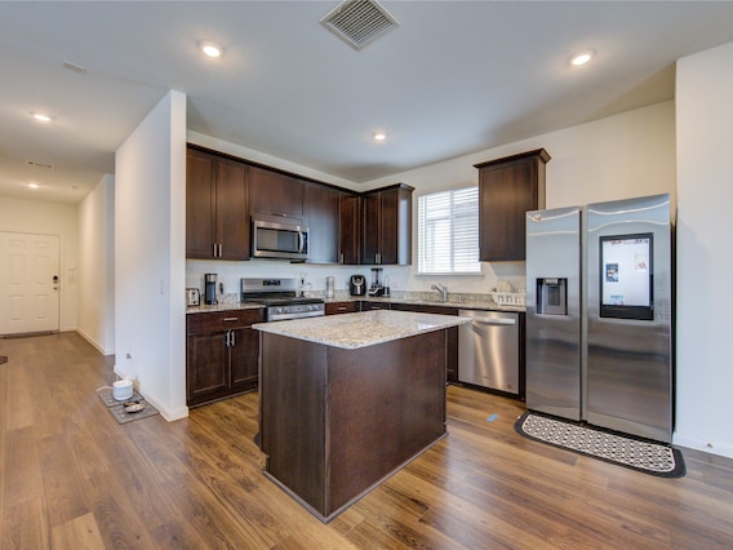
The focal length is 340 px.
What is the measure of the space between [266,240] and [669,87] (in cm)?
401

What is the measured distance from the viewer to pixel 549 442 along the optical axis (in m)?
2.61

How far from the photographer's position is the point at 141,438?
251cm

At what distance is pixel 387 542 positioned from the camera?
1.59 metres

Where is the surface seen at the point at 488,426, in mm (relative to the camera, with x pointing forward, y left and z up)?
(2877, -1009, -1264)

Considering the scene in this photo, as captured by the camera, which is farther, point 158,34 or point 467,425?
point 467,425

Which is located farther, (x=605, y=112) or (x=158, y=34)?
(x=605, y=112)

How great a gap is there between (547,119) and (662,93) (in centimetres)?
86

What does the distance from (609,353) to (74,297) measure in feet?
30.2

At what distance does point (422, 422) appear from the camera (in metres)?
2.44

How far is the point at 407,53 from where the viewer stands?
2.42 m

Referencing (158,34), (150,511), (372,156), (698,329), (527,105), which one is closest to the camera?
(150,511)

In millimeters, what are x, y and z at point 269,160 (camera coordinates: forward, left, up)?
(4513, 1318, 1534)

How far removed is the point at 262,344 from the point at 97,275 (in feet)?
16.9

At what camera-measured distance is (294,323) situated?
2200mm

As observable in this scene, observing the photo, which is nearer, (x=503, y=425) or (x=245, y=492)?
(x=245, y=492)

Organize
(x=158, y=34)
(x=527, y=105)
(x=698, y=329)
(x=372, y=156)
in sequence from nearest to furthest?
(x=158, y=34) < (x=698, y=329) < (x=527, y=105) < (x=372, y=156)

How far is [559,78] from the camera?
9.08 ft

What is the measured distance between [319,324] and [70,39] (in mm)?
2528

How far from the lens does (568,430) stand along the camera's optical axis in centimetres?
282

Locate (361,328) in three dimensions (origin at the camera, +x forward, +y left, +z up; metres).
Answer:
(2.01, 0.03, -0.32)

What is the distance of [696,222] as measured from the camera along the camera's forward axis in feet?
8.38

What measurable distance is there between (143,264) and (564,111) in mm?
4399
